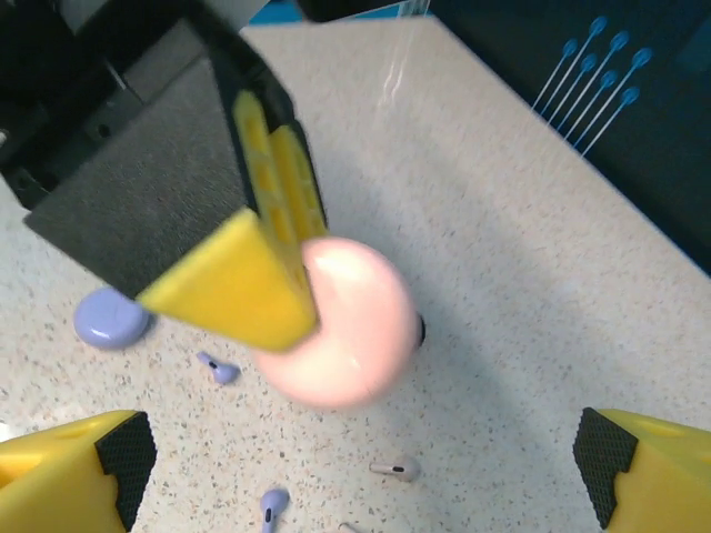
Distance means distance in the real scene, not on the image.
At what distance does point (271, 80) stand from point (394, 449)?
0.267m

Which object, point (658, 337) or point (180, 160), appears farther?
point (658, 337)

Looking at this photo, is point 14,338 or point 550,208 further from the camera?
point 550,208

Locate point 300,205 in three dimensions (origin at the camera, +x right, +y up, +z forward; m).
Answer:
(-0.018, 0.020, 0.135)

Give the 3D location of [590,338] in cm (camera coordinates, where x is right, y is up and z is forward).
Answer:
(22.3, -6.4, 41.3)

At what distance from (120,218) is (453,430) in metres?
0.303

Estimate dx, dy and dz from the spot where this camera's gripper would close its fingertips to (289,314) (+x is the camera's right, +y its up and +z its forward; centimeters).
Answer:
(-1.8, 2.4, 1.3)

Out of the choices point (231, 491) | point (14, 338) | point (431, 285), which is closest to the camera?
point (231, 491)

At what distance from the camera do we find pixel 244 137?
0.099 meters

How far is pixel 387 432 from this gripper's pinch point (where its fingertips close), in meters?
0.247

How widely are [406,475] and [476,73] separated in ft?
1.972

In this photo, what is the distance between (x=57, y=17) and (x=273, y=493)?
271 millimetres

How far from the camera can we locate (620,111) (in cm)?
55.7

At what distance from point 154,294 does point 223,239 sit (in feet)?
0.065

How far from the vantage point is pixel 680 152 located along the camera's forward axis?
0.513 m

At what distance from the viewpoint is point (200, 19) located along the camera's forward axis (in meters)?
0.111

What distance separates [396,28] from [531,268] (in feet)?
1.588

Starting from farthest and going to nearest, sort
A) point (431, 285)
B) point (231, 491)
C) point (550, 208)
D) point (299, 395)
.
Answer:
point (550, 208) → point (431, 285) → point (231, 491) → point (299, 395)

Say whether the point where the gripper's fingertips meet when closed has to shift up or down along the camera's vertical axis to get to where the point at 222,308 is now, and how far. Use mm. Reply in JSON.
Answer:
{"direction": "up", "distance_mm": 26}

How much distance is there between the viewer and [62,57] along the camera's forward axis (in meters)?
0.094

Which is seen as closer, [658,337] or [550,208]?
[658,337]

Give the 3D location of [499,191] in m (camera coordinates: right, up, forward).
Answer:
(0.168, 0.094, 0.513)

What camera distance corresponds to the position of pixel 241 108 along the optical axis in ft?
0.335

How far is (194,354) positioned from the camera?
32.8 cm

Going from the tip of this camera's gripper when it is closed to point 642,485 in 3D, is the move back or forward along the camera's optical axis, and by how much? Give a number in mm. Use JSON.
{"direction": "back", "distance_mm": 20}

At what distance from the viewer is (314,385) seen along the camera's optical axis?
0.383 feet

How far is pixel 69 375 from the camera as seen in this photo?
301 millimetres
